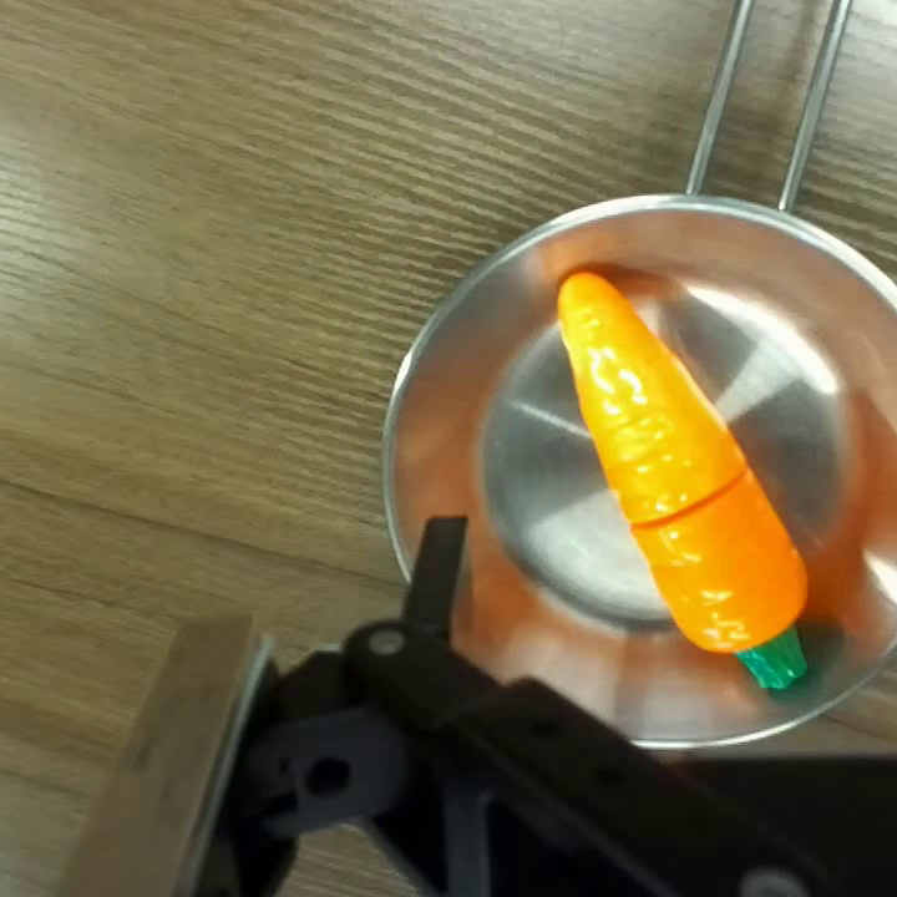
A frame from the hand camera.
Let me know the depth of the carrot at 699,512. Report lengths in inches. Looks like 8.3 in.
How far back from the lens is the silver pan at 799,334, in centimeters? About 22.8 cm from the camera.
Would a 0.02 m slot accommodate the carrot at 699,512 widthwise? No
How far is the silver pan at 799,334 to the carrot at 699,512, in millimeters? Straight line: 55 mm.
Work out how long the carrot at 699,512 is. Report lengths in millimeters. My estimate is 115 mm.
